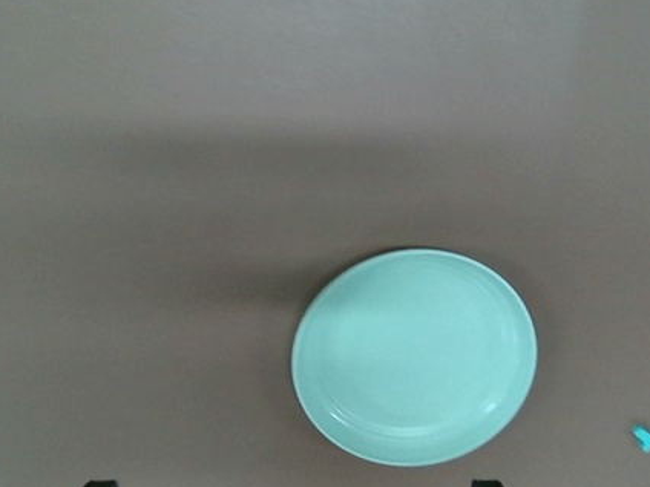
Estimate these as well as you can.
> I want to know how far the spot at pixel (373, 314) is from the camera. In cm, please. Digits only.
48.4
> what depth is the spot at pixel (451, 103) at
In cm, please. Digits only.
43.8
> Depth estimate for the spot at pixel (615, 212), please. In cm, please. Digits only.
46.5
